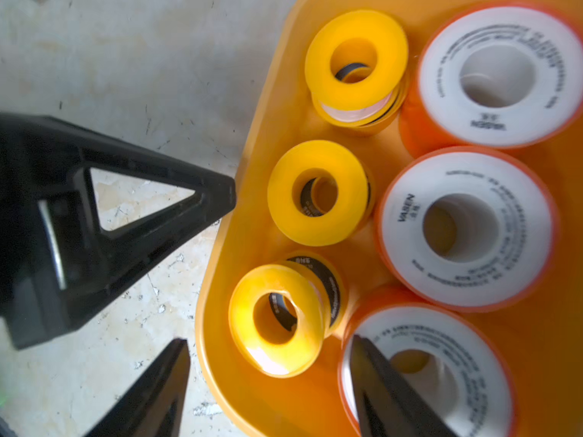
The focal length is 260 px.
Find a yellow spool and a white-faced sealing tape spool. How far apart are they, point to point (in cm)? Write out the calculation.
Yellow spool: pixel (317, 159), depth ≈ 14.1 cm
White-faced sealing tape spool: pixel (475, 183), depth ≈ 11.6 cm
Gap in the image plane ≈ 6.7 cm
Depth gap = 14.1 - 11.6 = 2.5 cm
Distance = √(gap in the image plane² + depth gap²) = √(6.7² + 2.5²) = 7.2 cm
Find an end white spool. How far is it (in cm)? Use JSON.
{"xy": [462, 384], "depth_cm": 10.7}
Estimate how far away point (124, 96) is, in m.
0.260
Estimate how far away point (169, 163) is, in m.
0.091
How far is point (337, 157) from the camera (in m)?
0.139
